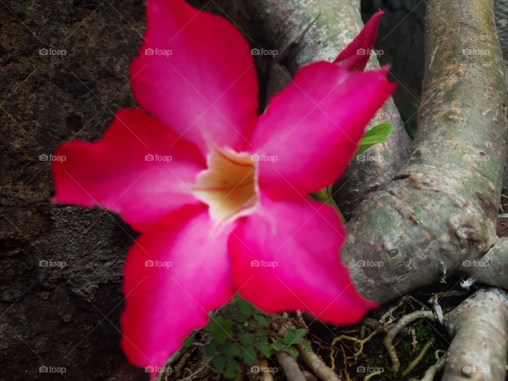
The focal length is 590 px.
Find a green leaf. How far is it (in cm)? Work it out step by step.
Location: (374, 136)
Edges: (354, 154), (391, 124)
Size in the image = √((391 - 354)² + (154 - 124)²) = 48 px
Actual size ≈ 1.1 cm
Depth = focal length × actual size / size in the image = 590 × 1.1 / 48 = 13.5 cm
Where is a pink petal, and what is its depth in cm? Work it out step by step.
Location: (173, 284)
Edges: (138, 364), (205, 208)
Size in the image = √((205 - 138)² + (364 - 208)²) = 170 px
Actual size ≈ 3.0 cm
Depth = focal length × actual size / size in the image = 590 × 3.0 / 170 = 10.4 cm
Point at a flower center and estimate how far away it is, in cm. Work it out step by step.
Location: (228, 185)
Edges: (227, 221), (228, 150)
Size in the image = √((228 - 227)² + (221 - 150)²) = 71 px
Actual size ≈ 1.4 cm
Depth = focal length × actual size / size in the image = 590 × 1.4 / 71 = 11.6 cm
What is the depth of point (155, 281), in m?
0.104
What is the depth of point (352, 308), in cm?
9.9
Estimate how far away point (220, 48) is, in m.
0.107
